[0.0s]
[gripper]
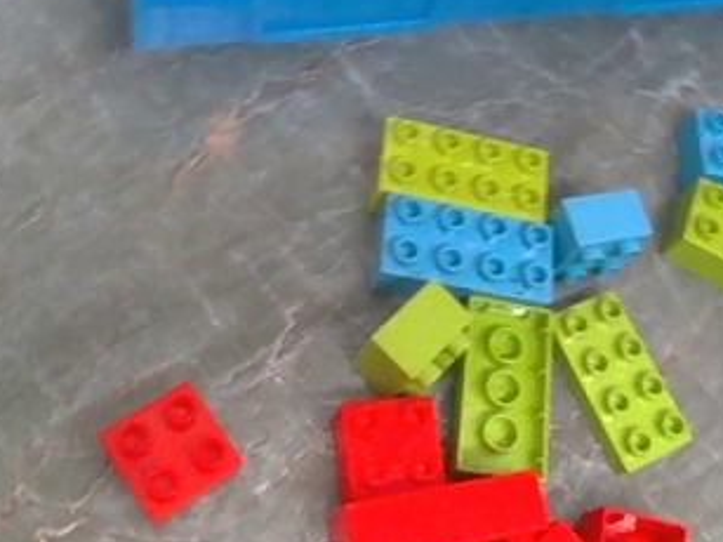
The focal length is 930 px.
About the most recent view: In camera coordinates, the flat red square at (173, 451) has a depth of 28.0 cm.
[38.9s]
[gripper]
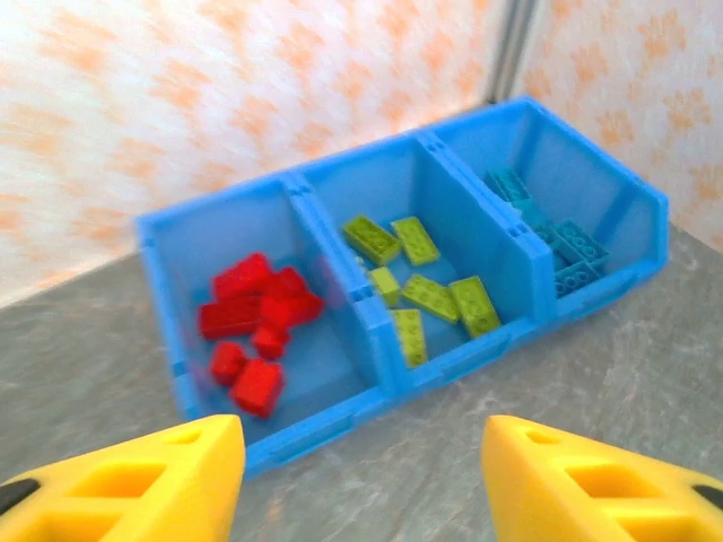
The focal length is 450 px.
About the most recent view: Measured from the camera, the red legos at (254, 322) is 43.9 cm away.
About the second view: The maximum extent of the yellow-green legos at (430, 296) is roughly 6.2 cm.
